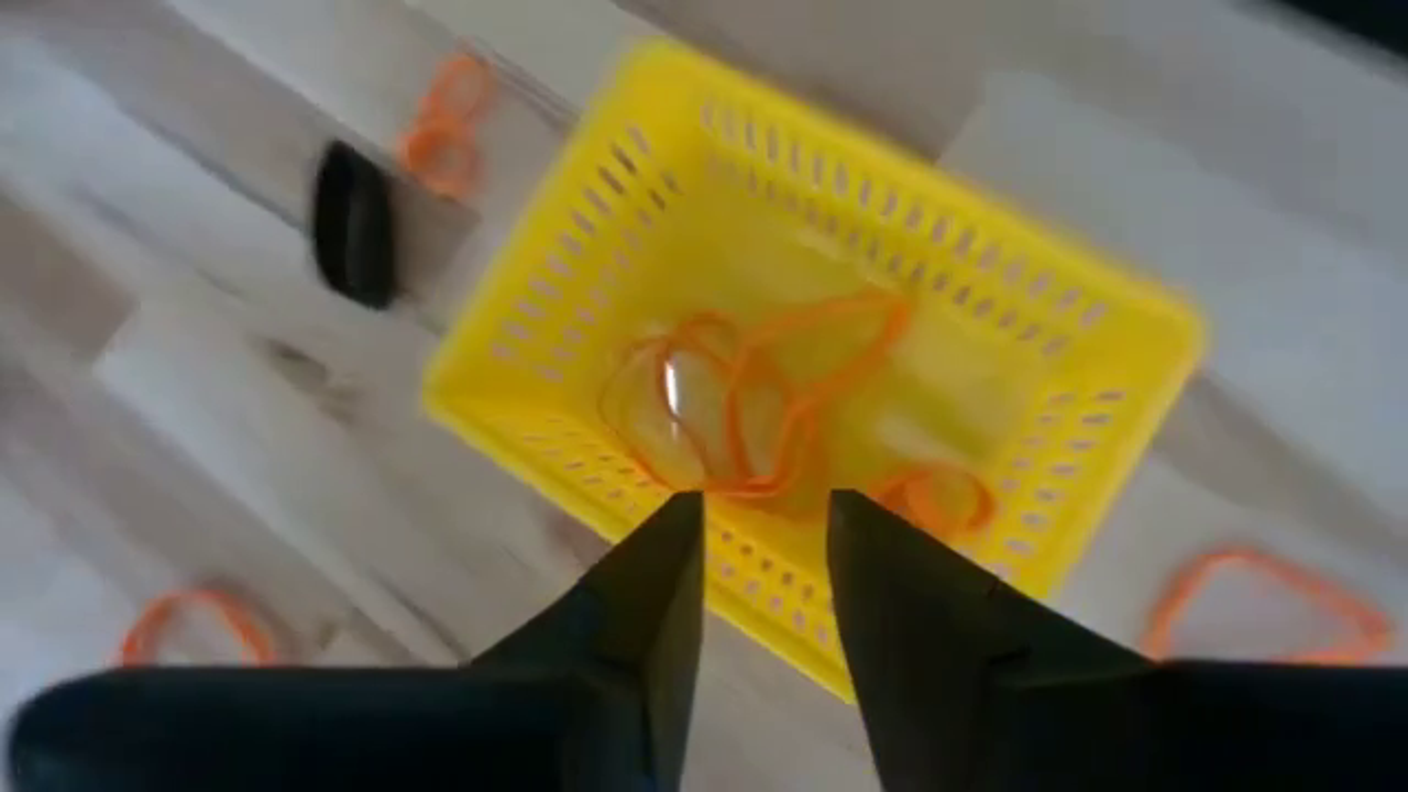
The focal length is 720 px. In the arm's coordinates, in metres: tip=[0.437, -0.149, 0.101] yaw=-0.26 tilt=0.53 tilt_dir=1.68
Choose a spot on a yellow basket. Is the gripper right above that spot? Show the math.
Yellow basket: pixel (727, 205)
Spot straight below the gripper: (819, 514)
Error right in the image ≈ -0.026 m
Error up in the image ≈ 0.097 m
Image right, in the arm's axes = (cos(yaw), sin(yaw)) = (cos(-0.26), sin(-0.26)) = (0.966, -0.257)
Image up, in the arm's axes = (-sin(yaw), cos(yaw)) = (0.257, 0.966)
Move = error right × image right + error up × image up = -0.026 × (0.966, -0.257) + 0.097 × (0.257, 0.966) = (0.000, 0.100) m
Target = tip + move = (0.437, -0.149) + (0.000, 0.100) = (0.437, -0.049) m
Length of the move = √(0.000² + 0.100²) = 0.100 m
Lined up (within 0.02 m)? 0.100 ≥ 0.02, so no
